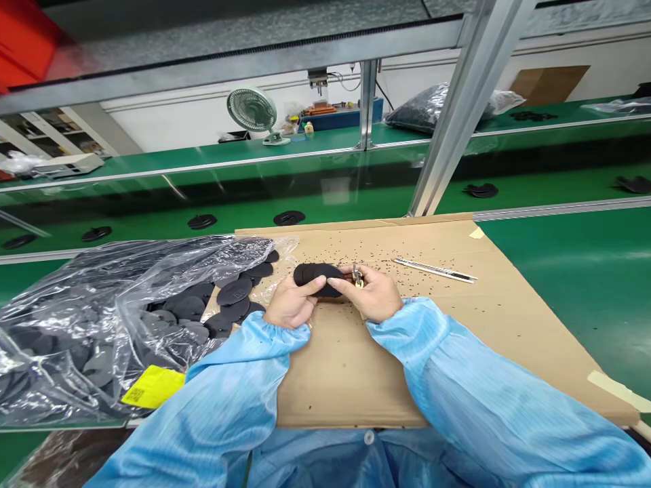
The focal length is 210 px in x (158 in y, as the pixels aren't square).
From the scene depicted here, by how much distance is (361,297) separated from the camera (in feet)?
0.925

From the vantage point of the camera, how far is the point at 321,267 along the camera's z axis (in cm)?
32.3

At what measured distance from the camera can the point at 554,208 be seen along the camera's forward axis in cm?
48.5

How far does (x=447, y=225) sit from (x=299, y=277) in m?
0.363

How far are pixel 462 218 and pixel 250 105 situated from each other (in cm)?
106.2

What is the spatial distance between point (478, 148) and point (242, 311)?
1.414 meters

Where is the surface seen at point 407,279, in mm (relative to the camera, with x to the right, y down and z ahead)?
(150, 87, 400)

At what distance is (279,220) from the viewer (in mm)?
571

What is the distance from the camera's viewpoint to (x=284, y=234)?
1.639 feet

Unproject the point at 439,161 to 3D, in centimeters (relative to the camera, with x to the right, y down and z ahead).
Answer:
(18.9, -18.2, 36.3)

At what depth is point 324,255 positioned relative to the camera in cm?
45.9

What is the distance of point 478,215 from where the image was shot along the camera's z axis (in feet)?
1.554

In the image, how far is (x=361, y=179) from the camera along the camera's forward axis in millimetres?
1077

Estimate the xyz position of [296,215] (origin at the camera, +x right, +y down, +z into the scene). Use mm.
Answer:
(-83, -104, 590)

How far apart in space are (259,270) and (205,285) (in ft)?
0.358

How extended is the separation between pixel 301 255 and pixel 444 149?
1.166 feet

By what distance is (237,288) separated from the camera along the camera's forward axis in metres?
0.403
